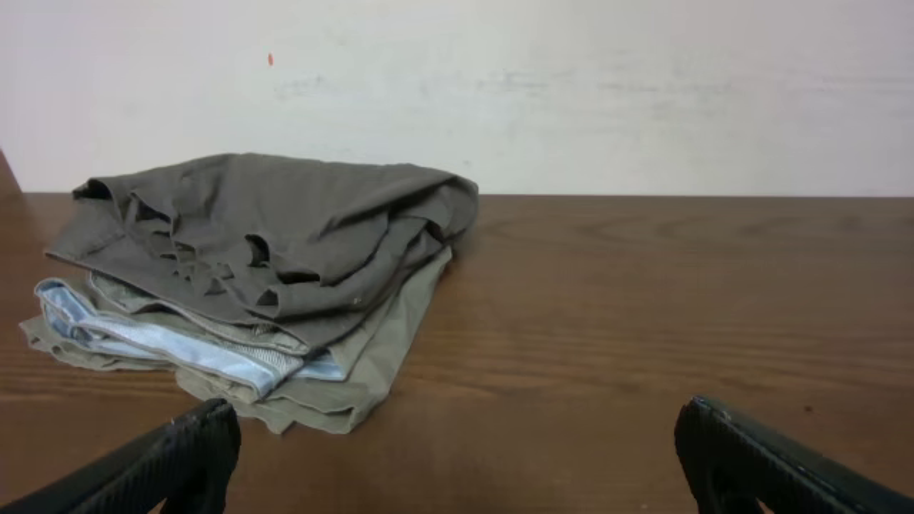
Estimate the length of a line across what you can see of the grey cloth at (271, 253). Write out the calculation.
True size ≈ 27.5 cm
Opposite edges: (58, 239), (423, 263)
Size in pixels = √((423 - 58)² + (263 - 239)²) = 366 px
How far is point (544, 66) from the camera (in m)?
0.552
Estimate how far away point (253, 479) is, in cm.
26.7
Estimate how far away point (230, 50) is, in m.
0.534
